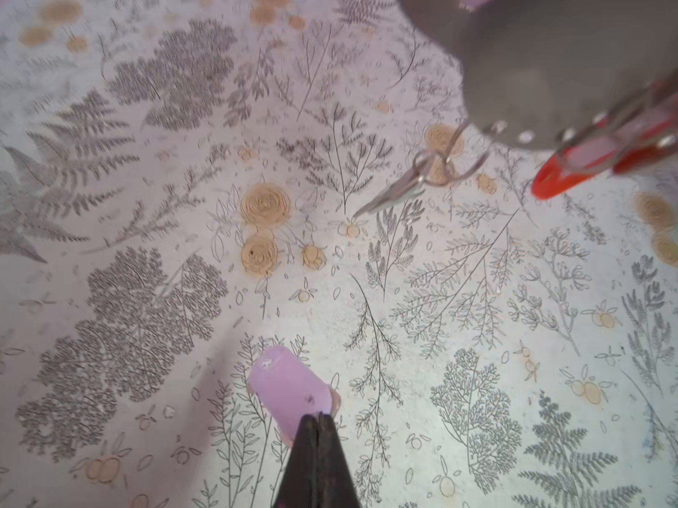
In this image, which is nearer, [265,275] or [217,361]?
[217,361]

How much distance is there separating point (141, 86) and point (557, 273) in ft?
1.28

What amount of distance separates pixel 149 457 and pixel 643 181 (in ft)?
1.53

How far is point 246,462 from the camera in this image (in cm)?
15.2

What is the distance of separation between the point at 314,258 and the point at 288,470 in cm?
15.2

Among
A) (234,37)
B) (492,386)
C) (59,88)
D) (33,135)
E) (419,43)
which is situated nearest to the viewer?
(492,386)

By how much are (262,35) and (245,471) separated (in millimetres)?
372

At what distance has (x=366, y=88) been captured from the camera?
302 mm

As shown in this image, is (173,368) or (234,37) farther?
(234,37)

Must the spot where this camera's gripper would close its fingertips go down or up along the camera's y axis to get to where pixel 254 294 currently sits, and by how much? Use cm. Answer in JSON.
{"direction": "up", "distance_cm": 2.8}

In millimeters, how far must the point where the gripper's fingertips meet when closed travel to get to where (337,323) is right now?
103

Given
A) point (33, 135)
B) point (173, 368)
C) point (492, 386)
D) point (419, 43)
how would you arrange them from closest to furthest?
1. point (173, 368)
2. point (492, 386)
3. point (33, 135)
4. point (419, 43)

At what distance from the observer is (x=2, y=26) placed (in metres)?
0.26

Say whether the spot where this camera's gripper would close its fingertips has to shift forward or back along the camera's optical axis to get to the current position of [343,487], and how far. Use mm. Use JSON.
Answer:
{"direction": "back", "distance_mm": 29}

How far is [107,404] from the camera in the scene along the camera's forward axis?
151 millimetres

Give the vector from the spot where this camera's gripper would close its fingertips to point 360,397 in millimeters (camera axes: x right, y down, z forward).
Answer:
(21, 29, 85)

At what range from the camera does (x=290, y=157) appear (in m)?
0.25

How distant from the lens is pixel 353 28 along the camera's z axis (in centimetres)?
34.3

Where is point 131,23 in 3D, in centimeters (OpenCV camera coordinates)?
(-21.6, -22.3, 28.9)

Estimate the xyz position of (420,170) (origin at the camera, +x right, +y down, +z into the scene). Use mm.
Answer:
(71, -69, 266)

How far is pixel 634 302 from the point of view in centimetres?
24.4

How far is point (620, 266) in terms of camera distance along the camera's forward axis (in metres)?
0.26

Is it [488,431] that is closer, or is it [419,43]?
[488,431]

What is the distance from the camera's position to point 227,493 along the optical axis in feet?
0.47

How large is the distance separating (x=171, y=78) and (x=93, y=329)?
0.22 m

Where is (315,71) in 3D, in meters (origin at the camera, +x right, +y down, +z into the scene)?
(-0.026, -0.176, 0.301)

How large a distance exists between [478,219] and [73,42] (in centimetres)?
41.0
